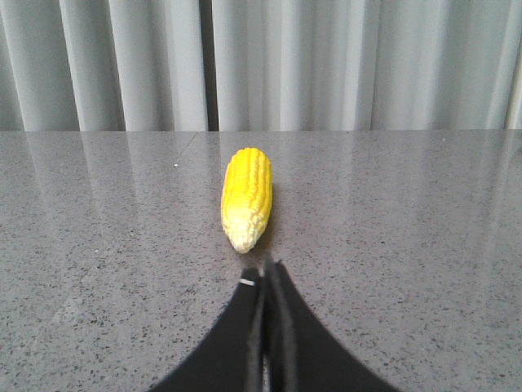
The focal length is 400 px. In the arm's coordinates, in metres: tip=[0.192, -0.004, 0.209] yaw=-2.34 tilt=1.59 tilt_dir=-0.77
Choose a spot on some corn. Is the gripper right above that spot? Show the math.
Corn: pixel (247, 187)
Going straight down, the gripper lands: below the image
Offset right in the image ≈ -0.018 m
Offset up in the image ≈ 0.236 m
Image right, in the arm's axes = (cos(yaw), sin(yaw)) = (cos(-2.34), sin(-2.34)) = (-0.696, -0.718)
Image up, in the arm's axes = (-sin(yaw), cos(yaw)) = (0.718, -0.696)
Move = offset right × image right + offset up × image up = -0.018 × (-0.696, -0.718) + 0.236 × (0.718, -0.696) = (0.182, -0.151) m
Goal = tip + move = (0.192, -0.004) + (0.182, -0.151) = (0.374, -0.155) m
Length of the move = √(0.182² + (-0.151)²) = 0.236 m
Lined up (within 0.02 m)? 0.236 ≥ 0.02, so no
